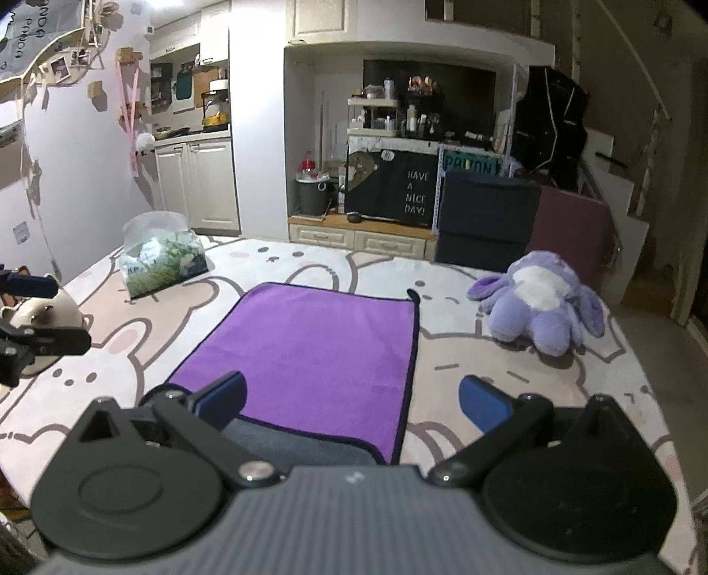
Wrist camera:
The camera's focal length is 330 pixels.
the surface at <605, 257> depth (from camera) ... 179.9 cm
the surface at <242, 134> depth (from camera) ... 204.0 cm
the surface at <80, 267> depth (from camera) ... 84.5 cm
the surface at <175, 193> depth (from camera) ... 246.0 cm
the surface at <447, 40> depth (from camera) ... 139.7 cm
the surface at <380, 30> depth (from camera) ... 144.8 cm
